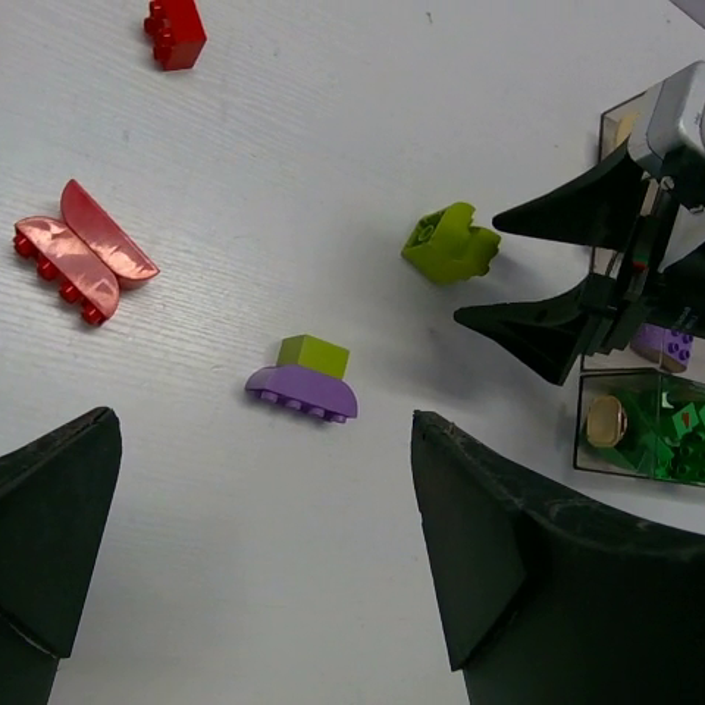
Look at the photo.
Suppose the frame were flipped horizontally; would the purple lego seen at x=297, y=388 then be leftward of the green lego seen at x=450, y=250?
no
Suppose a light puff of air blows the purple lego seen at x=297, y=388 slightly toward the camera's left. Do the purple lego seen at x=297, y=388 and the green lego seen at x=450, y=250 end up closer together or further apart?
further apart
